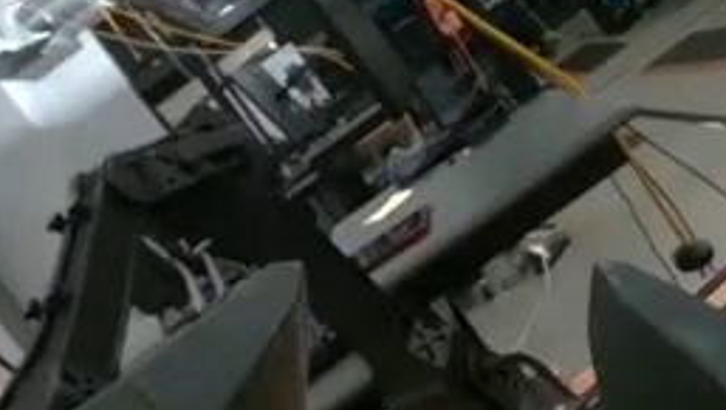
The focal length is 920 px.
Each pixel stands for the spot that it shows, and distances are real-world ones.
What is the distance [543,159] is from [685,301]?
3.461 feet

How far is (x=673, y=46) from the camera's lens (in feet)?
17.63

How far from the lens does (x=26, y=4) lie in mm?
4812

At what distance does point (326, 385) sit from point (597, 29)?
4.43 metres

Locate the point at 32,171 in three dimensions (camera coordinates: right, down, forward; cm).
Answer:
(-176.8, -18.8, 493.9)

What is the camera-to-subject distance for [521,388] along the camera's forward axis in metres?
0.76

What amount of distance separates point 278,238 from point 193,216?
0.07 metres

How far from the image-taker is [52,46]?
16.066 ft

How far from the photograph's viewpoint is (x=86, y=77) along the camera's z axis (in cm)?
492.8

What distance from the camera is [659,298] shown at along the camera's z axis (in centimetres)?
9.4

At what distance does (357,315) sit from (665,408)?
610 millimetres

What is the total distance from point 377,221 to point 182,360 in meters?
1.32

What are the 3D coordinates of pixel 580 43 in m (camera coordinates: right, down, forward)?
(1.251, -0.928, 5.202)

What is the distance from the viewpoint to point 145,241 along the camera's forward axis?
613 mm

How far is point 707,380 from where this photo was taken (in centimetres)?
7.8

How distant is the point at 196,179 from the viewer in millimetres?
596

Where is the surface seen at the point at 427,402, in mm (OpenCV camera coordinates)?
(51, 151, 719)
